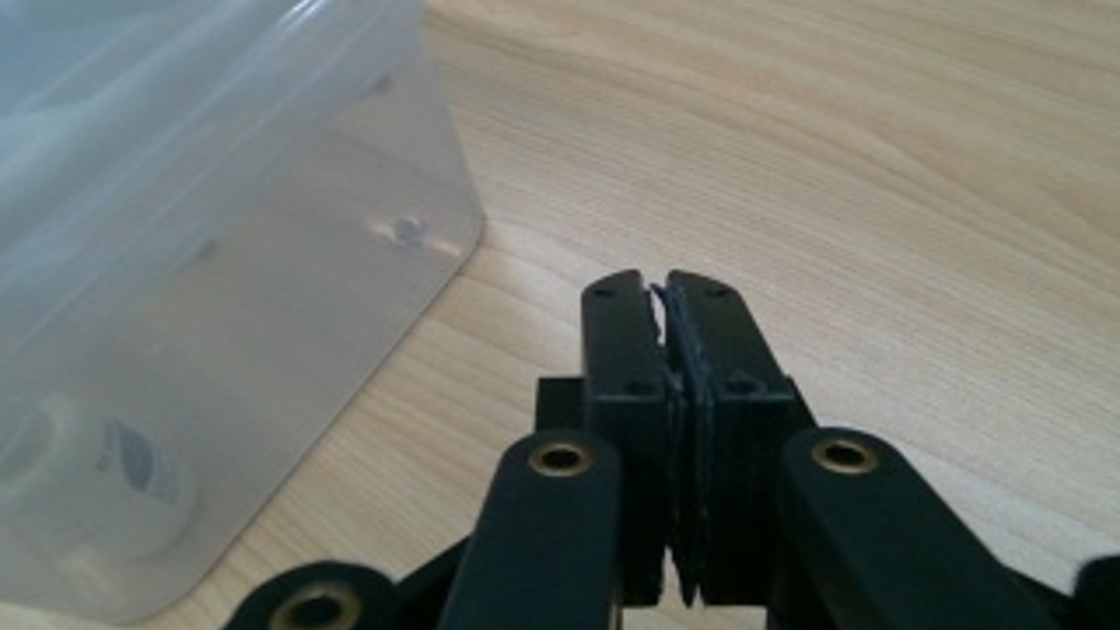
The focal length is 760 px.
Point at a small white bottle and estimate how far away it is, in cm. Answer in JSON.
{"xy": [82, 481], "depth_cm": 16.5}
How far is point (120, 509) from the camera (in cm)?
17.8
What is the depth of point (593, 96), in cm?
30.0
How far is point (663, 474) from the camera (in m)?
0.079
